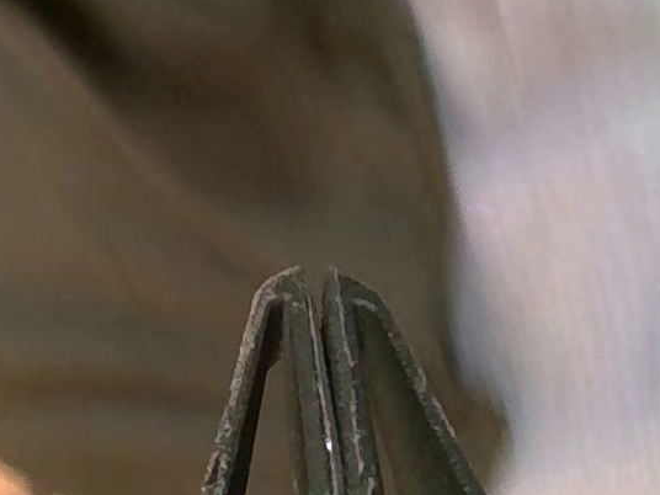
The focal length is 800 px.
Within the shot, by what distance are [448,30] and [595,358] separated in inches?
2.83

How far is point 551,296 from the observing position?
0.546ft

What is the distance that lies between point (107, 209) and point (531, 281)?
12.4 cm

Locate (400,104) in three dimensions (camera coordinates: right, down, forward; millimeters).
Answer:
(15, -30, 174)

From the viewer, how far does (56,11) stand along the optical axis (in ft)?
0.685

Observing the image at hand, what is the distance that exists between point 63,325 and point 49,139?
6.6 cm

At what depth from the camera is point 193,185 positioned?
0.205m

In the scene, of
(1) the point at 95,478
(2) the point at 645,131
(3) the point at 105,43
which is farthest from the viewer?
(1) the point at 95,478

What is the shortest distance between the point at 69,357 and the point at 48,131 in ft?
0.267

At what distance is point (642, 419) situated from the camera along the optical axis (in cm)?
16.4

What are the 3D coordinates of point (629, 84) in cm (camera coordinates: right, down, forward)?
(5.2, -2.8, 14.6)

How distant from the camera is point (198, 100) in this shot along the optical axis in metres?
0.201

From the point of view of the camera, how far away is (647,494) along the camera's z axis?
17.1 centimetres

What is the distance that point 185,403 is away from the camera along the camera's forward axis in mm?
250

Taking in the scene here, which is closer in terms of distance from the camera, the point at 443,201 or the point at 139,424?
the point at 443,201

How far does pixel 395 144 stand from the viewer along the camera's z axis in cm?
17.8

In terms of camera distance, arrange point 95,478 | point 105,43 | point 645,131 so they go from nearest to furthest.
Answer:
1. point 645,131
2. point 105,43
3. point 95,478

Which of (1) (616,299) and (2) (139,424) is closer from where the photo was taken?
(1) (616,299)

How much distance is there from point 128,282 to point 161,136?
0.178 ft

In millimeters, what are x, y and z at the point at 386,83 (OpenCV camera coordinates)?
(11, -35, 173)

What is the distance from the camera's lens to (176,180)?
0.678 ft

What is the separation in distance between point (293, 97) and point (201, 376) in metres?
0.096
